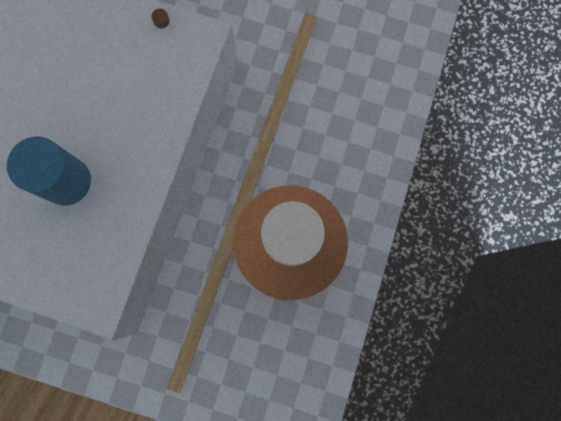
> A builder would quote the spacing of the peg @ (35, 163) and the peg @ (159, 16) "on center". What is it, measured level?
approximately 12 centimetres
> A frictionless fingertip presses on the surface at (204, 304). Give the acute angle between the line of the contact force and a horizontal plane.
approximately 90°
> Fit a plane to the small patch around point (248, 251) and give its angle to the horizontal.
approximately 57°
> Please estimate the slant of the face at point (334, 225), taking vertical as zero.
approximately 33°
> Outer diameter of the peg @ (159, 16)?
approximately 1 centimetre
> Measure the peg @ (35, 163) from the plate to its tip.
approximately 5 centimetres
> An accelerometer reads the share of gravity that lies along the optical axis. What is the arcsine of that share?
approximately 81°
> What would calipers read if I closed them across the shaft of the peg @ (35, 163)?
approximately 3 centimetres
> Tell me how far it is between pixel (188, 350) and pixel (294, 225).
approximately 17 centimetres
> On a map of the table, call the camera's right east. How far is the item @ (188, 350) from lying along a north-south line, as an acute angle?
approximately 16°
